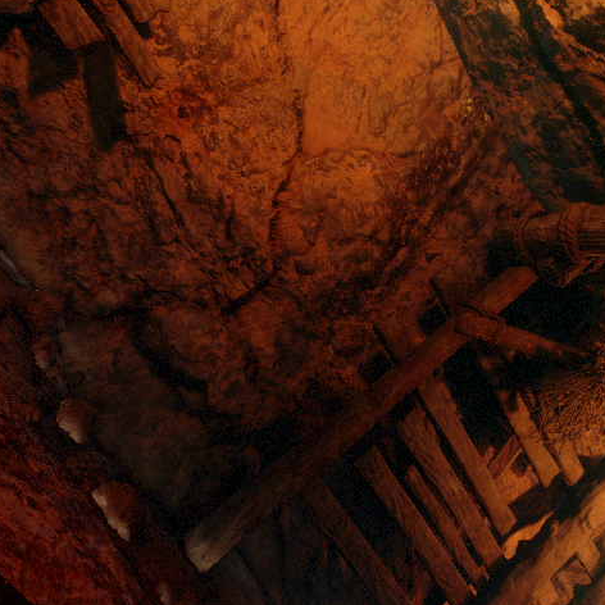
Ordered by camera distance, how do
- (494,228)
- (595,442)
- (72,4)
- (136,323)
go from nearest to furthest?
(72,4)
(136,323)
(494,228)
(595,442)

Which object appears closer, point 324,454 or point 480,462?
point 324,454

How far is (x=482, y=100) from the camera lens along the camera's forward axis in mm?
4067

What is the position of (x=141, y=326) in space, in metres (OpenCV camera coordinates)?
(-1.27, 0.18, 3.35)

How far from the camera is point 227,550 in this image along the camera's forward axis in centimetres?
302

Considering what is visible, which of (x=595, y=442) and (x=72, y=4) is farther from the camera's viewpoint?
(x=595, y=442)

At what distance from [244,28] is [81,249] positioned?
2.19 m

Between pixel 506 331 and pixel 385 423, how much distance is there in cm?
146

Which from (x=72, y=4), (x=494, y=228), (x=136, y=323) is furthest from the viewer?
(x=494, y=228)

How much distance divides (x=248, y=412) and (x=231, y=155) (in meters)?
2.18

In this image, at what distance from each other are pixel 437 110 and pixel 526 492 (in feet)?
14.0

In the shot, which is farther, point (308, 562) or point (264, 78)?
point (308, 562)

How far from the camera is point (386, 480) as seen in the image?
144 inches

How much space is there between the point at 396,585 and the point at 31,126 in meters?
4.79

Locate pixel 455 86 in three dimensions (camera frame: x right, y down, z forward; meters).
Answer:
(1.58, -2.22, 4.06)

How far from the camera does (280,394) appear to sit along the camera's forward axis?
374 cm

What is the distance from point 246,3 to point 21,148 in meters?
2.03

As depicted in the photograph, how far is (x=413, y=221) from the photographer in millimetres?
3991

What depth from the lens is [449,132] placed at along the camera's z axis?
4.05 m

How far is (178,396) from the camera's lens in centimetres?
335

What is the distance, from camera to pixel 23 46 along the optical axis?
2.70 m

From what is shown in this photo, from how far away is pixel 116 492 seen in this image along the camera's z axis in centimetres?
223

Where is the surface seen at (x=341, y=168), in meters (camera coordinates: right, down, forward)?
(0.36, -1.22, 3.68)
